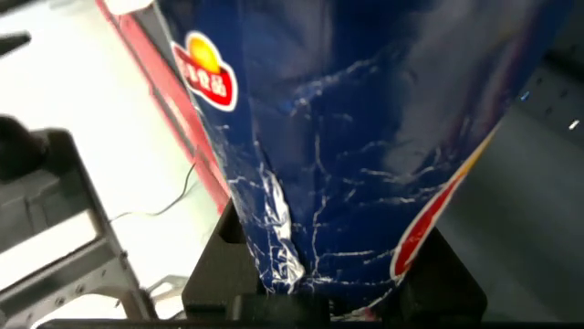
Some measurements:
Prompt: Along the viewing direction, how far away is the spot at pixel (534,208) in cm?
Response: 28.7 cm

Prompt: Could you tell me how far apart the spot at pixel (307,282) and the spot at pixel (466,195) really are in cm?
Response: 28.7 cm

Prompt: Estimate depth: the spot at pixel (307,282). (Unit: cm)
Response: 6.9 cm

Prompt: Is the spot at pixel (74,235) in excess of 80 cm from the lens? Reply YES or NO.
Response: NO

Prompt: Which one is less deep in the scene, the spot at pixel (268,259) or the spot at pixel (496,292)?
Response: The spot at pixel (268,259)

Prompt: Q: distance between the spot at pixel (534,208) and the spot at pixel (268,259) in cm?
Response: 32.7 cm

